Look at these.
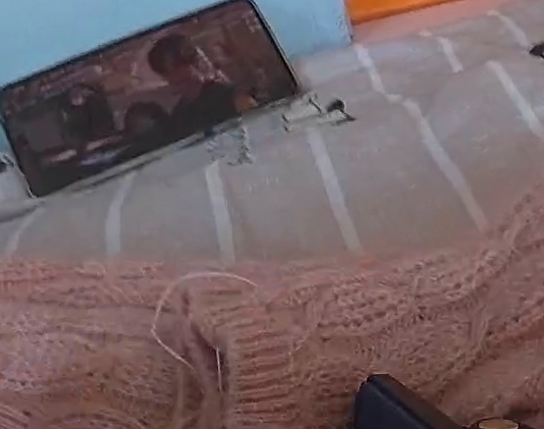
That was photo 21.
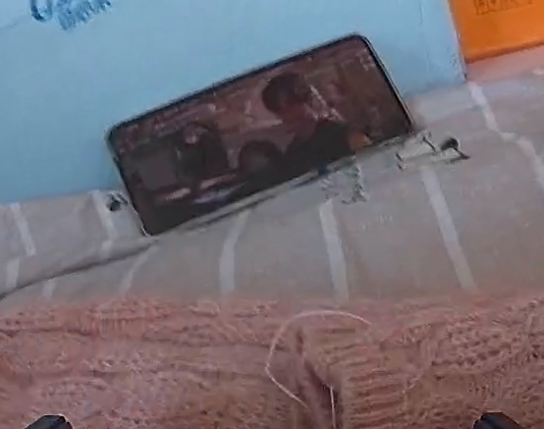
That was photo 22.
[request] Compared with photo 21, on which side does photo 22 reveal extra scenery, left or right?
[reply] left
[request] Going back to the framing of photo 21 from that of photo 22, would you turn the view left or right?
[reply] right
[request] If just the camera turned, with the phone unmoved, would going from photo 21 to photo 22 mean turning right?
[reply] no
